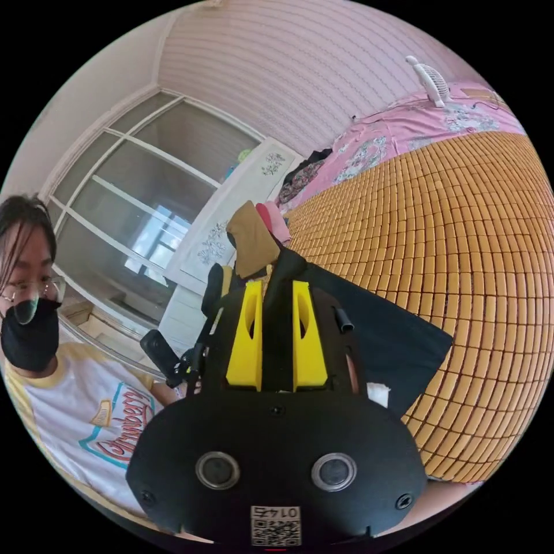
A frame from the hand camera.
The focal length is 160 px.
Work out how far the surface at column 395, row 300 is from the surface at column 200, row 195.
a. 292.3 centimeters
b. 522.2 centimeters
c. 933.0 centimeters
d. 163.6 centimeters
d. 163.6 centimeters
